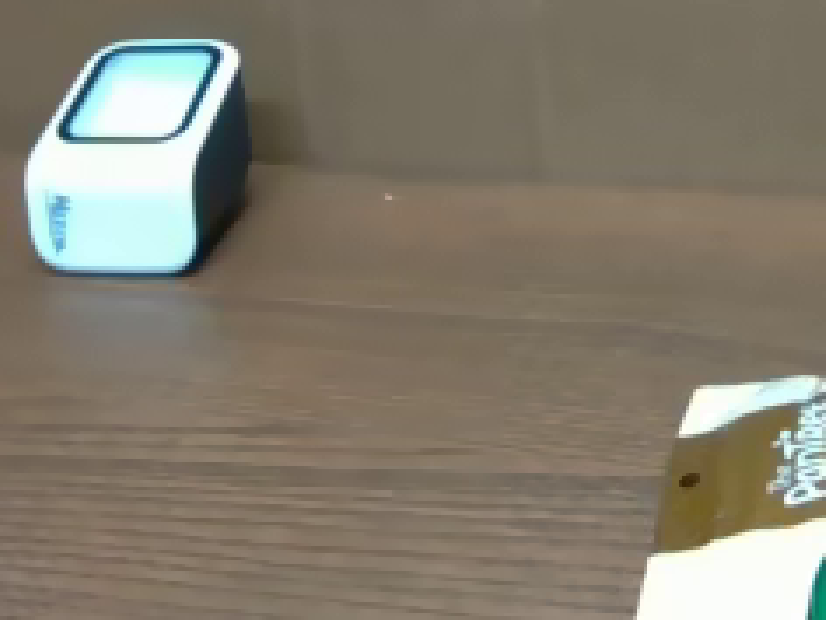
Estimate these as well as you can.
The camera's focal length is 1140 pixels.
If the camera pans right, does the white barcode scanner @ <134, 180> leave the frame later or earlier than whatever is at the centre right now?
Earlier
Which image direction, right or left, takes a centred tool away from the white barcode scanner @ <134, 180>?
Right
